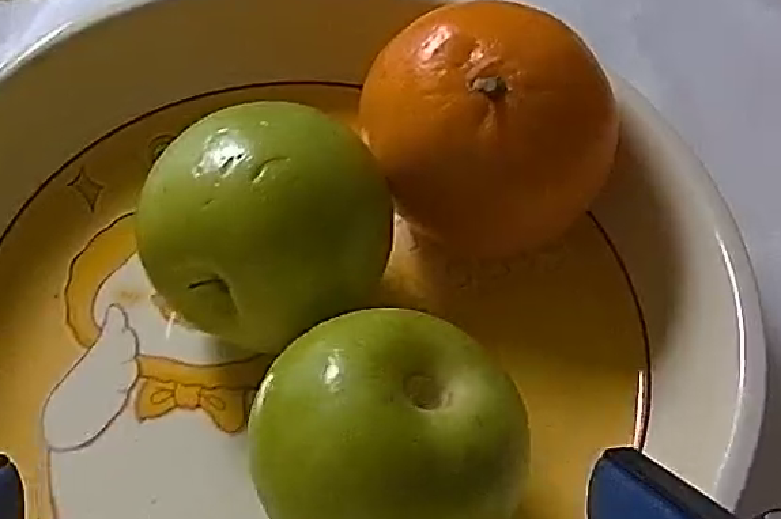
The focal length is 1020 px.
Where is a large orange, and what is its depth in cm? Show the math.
Position in the image: (490, 125)
Opposite edges: (421, 17), (561, 234)
Apparent size = √((561 - 421)² + (234 - 17)²) = 258 px
Actual size ≈ 6.0 cm
Distance = focal length · actual size / apparent size = 1020 · 6.0 / 258 = 23.7 cm
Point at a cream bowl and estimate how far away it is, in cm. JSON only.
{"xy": [712, 247], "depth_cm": 22.2}
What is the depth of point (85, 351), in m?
0.23
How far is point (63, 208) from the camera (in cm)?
25.7
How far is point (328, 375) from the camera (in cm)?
17.6
